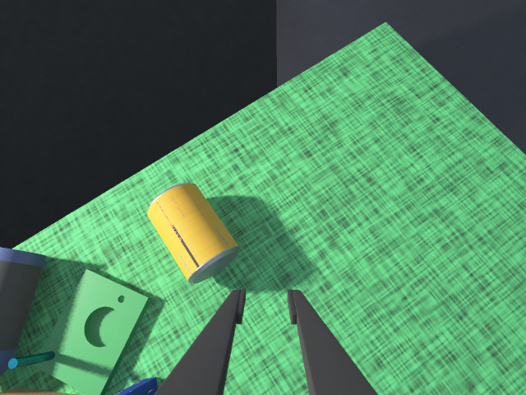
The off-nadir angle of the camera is 18°.
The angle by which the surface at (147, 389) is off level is 90°.
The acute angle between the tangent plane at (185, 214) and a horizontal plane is 10°.
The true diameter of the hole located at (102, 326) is 4.8 cm.
